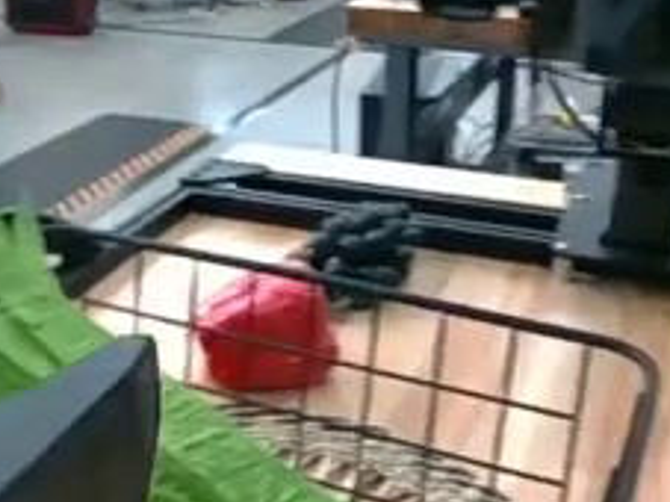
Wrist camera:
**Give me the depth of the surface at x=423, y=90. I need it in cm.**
The surface at x=423, y=90 sits about 201.1cm away.

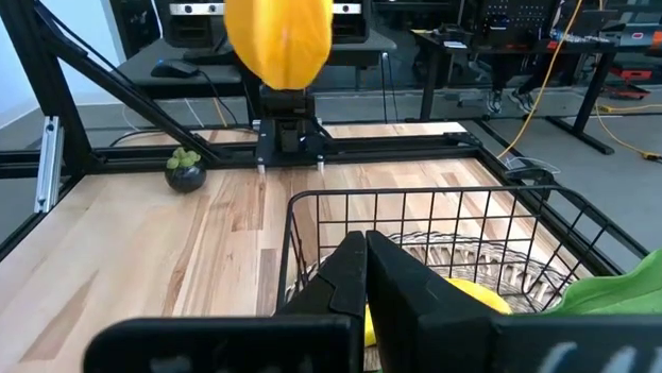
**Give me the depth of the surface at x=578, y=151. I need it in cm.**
The surface at x=578, y=151 sits about 254.6cm away.

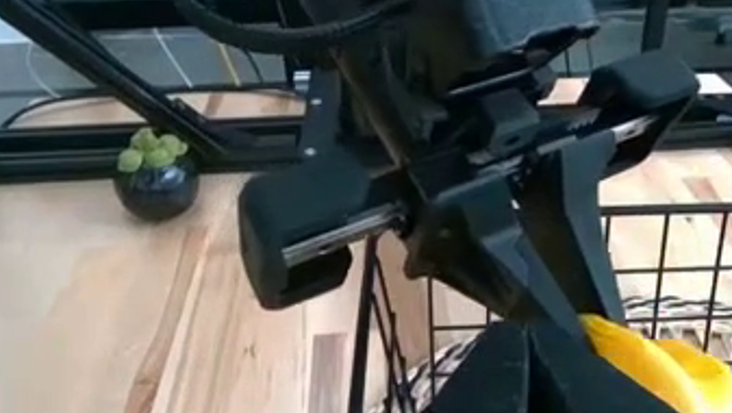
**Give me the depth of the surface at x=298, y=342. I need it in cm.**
The surface at x=298, y=342 sits about 45.0cm away.

